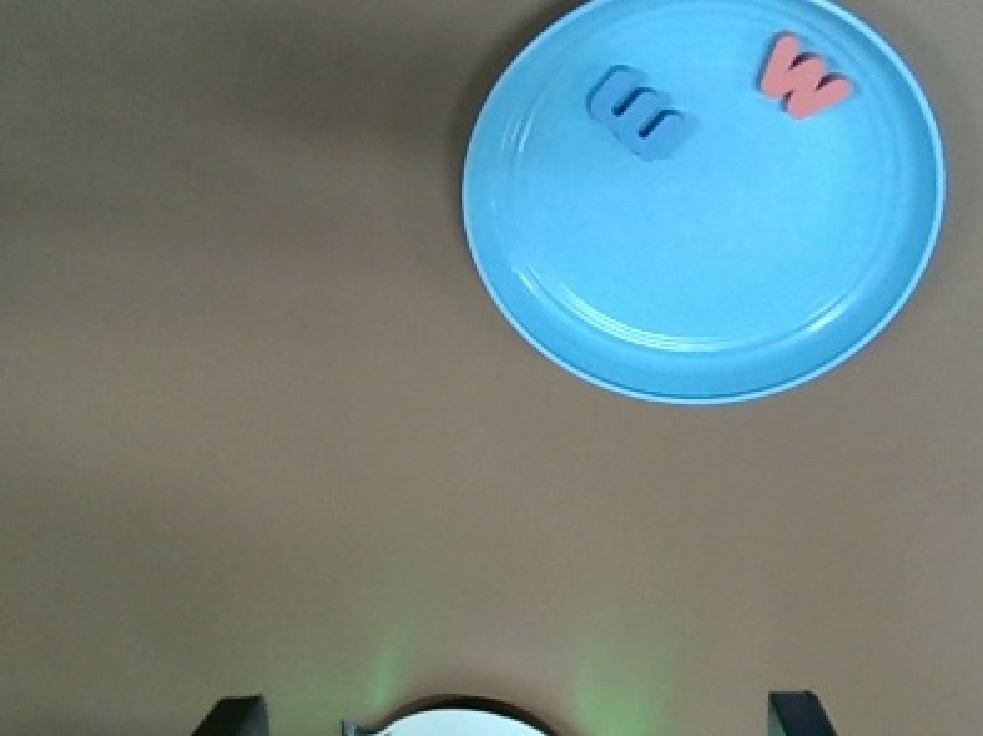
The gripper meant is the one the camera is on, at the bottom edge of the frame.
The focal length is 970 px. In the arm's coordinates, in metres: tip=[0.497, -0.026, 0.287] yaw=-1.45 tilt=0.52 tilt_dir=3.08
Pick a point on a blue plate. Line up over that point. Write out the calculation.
Blue plate: at (704, 180)
Where the gripper would land: (620, 107)
Gap right in the image ≈ 0.036 m
Gap up in the image ≈ -0.035 m
Image right, in the arm's axes = (cos(yaw), sin(yaw)) = (cos(-1.45), sin(-1.45)) = (0.121, -0.993)
Image up, in the arm's axes = (-sin(yaw), cos(yaw)) = (0.993, 0.121)
Move = gap right × image right + gap up × image up = 0.036 × (0.121, -0.993) + (-0.035) × (0.993, 0.121) = (-0.030, -0.040) m
Target = tip + move = (0.497, -0.026) + (-0.030, -0.040) = (0.467, -0.066) m
Distance to move = √((-0.030)² + (-0.040)²) = 0.050 m
Lined up already (within 0.02 m)? 0.050 ≥ 0.02, so no
